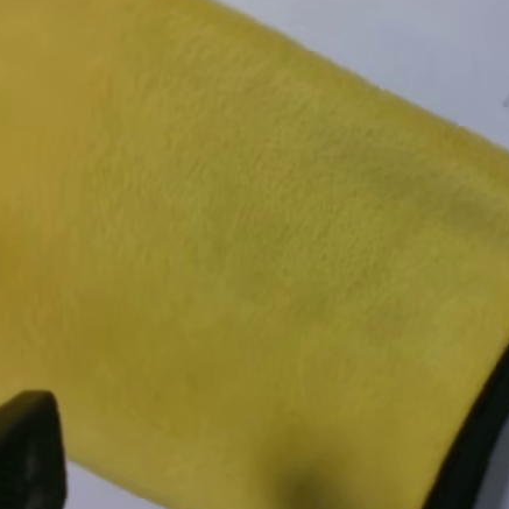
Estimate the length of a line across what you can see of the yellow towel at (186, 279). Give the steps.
Physical span ≈ 13.6 cm
Opposite edges: (91, 467), (304, 50)
Span in pixels = sqrt((304 - 91)^2 + (467 - 50)^2) = 468 px
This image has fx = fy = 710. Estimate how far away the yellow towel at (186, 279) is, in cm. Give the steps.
Depth = focal length * physical span / span in pixels = 710 * 13.6 / 468 = 20.6 cm
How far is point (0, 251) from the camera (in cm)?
21.4
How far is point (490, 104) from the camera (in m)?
0.22
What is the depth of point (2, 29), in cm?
21.8
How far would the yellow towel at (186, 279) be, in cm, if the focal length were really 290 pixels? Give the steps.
Depth = focal length * physical span / span in pixels = 290 * 13.6 / 468 = 8.4 cm
